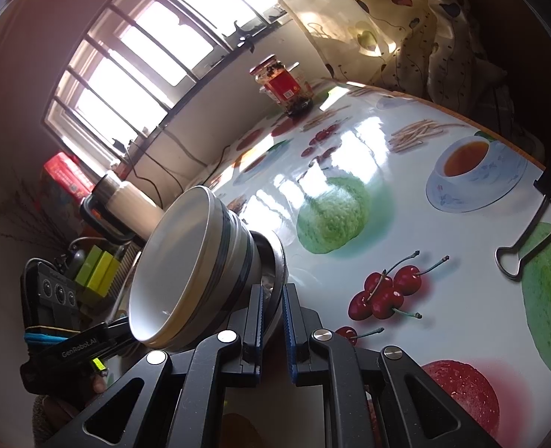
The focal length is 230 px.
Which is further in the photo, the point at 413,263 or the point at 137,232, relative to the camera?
the point at 137,232

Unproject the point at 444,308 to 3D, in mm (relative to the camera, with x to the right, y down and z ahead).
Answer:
(88, 43, 88)

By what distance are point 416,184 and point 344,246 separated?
0.074 metres

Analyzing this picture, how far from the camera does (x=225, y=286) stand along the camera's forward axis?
0.354 feet

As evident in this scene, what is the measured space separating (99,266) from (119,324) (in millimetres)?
621

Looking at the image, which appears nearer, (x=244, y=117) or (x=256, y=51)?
(x=256, y=51)

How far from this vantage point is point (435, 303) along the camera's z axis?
94mm

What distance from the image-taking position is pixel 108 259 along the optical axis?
1.982 feet

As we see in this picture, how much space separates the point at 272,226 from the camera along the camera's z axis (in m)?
0.238

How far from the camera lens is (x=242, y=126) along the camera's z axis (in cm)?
67.0

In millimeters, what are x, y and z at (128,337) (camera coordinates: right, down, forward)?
(-117, 90, 139)

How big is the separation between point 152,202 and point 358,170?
1.936 feet

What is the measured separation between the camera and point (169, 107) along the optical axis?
629 millimetres

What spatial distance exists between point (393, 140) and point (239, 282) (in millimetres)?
191

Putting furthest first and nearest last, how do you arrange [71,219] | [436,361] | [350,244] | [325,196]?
[71,219] → [325,196] → [350,244] → [436,361]

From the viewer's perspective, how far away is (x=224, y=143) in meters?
0.701

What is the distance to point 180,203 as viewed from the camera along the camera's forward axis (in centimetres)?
16.9

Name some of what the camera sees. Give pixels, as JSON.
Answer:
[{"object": "black binder clip", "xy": [529, 239]}]
